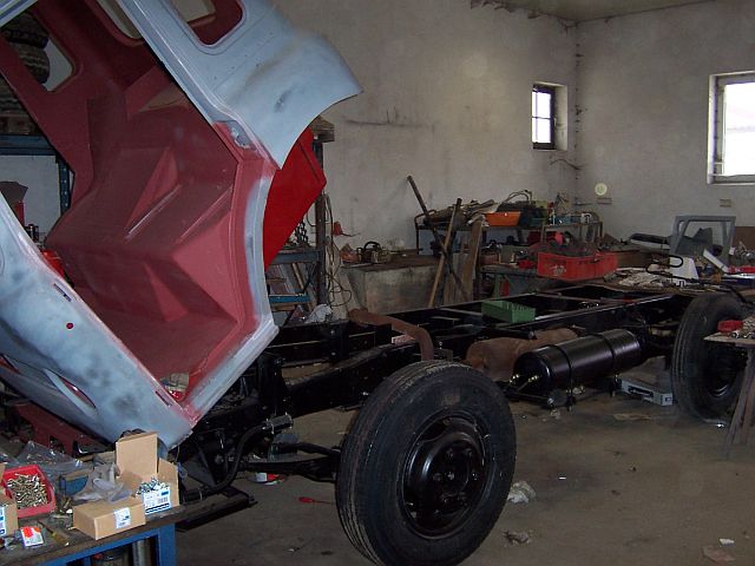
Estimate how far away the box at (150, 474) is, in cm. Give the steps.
Edge pixels: (125, 434), (174, 508)
Actual span ~ 22.7 cm
Apparent span = sqrt((174 - 125)**2 + (508 - 434)**2) = 89 px
Focal length ~ 760 px
Distance = focal length * actual span / apparent span = 760 * 22.7 / 89 = 193.8 cm
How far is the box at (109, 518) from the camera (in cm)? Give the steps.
Edge pixels: (72, 524), (144, 512)
Actual span ~ 17.7 cm
Apparent span = sqrt((144 - 72)**2 + (524 - 512)**2) = 73 px
Distance = focal length * actual span / apparent span = 760 * 17.7 / 73 = 184.3 cm
